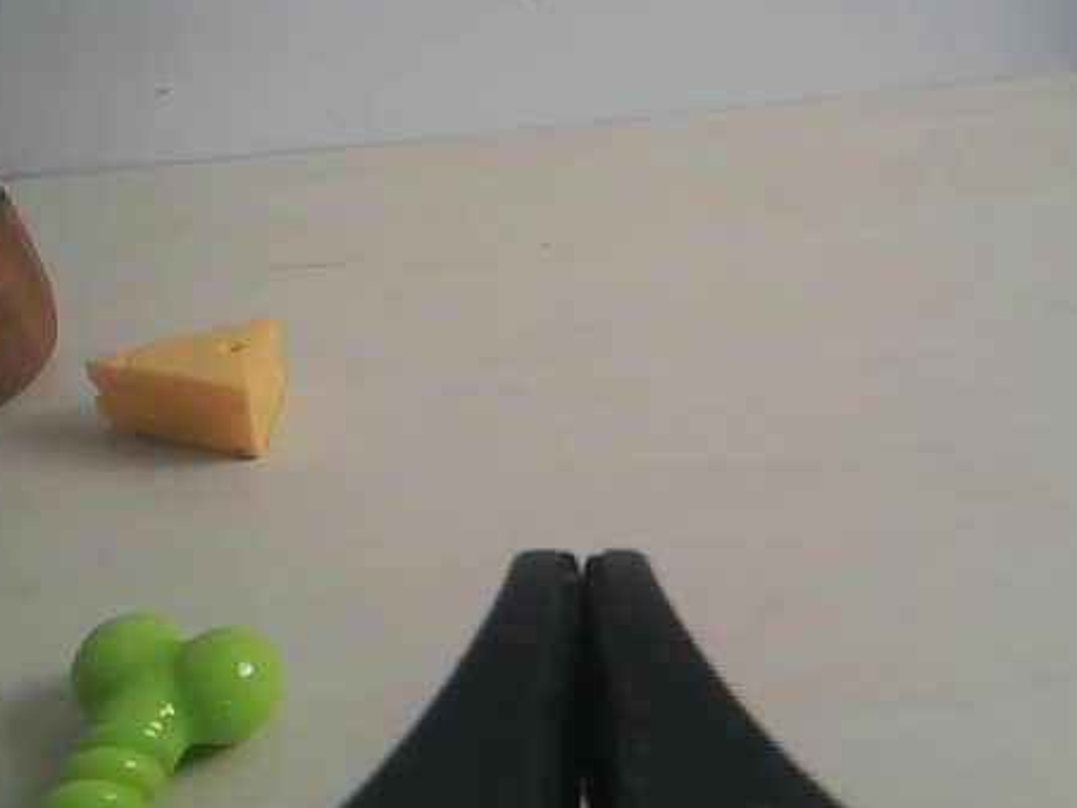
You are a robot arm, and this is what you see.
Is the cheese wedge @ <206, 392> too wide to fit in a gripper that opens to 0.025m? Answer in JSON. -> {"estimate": true}
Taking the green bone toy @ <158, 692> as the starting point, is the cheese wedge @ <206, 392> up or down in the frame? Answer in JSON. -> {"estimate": "up"}
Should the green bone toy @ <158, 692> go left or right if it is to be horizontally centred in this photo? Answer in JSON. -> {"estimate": "right"}
